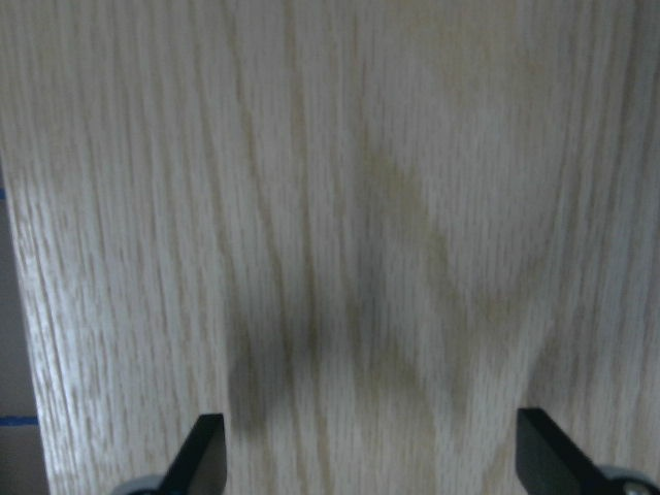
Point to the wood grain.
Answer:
(339, 205)

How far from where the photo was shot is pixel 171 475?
0.112 metres

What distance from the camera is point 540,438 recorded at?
5.05 inches
